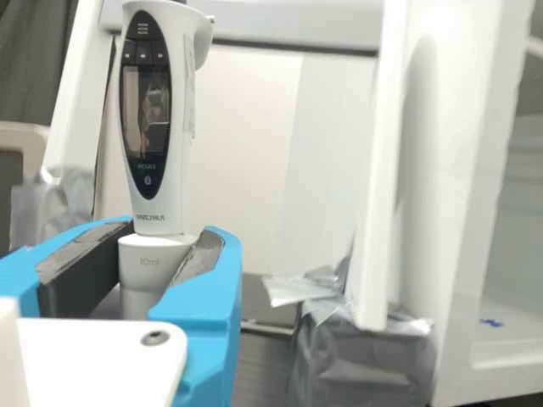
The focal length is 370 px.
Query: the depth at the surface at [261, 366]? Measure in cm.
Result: 43.4 cm
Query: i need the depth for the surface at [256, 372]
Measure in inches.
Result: 16.5 in
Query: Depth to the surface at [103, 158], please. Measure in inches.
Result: 45.7 in
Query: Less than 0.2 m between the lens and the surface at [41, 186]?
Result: nope
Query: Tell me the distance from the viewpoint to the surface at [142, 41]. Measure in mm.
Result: 107 mm
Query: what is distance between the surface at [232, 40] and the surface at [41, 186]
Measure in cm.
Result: 20.5 cm
